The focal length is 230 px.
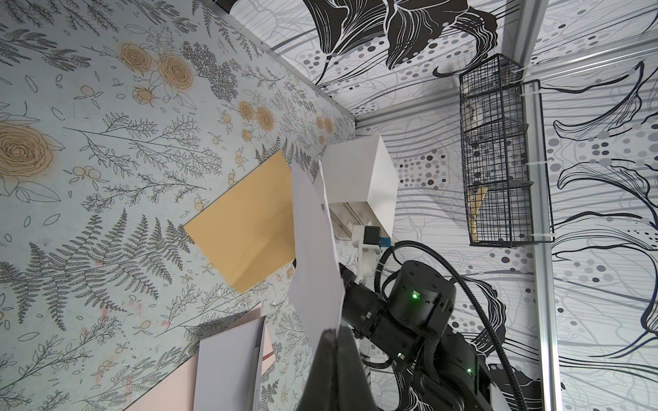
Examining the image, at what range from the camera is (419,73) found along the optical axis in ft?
1.860

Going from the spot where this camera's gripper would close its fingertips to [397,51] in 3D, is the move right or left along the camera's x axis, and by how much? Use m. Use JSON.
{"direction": "right", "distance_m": 0.137}

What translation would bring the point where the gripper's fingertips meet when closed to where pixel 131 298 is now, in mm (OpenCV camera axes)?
(-219, 42, 155)

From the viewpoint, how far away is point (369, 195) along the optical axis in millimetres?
446

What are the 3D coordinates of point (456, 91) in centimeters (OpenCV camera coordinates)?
(33.3, -29.2, 62.5)

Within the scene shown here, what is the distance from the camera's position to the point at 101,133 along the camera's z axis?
9.30 inches

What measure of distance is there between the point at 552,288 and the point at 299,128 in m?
0.637

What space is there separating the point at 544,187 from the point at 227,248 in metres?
0.659

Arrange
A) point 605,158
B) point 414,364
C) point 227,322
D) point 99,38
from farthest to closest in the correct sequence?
point 605,158 → point 227,322 → point 99,38 → point 414,364

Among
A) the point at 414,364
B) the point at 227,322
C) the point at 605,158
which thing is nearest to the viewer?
the point at 414,364

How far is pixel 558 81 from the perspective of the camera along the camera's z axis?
1.747 ft

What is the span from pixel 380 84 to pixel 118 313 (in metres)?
0.645

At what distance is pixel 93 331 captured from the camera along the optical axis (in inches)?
8.89

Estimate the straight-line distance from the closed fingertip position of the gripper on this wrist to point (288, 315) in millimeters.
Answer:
397

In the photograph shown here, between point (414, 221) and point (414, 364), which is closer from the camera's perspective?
point (414, 364)

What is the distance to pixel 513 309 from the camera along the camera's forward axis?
21.96 inches

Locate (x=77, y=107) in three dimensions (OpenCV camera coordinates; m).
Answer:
(-0.247, -0.090, 0.223)

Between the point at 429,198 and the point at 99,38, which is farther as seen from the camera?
the point at 429,198

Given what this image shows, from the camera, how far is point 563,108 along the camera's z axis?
1.725ft

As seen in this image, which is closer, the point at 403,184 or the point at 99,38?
the point at 99,38

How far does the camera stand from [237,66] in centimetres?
37.5

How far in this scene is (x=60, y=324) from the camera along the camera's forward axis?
208mm

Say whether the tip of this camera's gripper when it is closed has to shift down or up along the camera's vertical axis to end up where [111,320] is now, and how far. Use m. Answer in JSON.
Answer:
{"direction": "down", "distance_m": 0.059}

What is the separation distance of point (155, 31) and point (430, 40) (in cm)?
46.5

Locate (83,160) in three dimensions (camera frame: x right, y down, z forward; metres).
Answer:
(-0.243, -0.042, 0.225)

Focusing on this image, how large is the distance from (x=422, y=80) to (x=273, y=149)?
0.422 meters

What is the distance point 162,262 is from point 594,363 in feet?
2.669
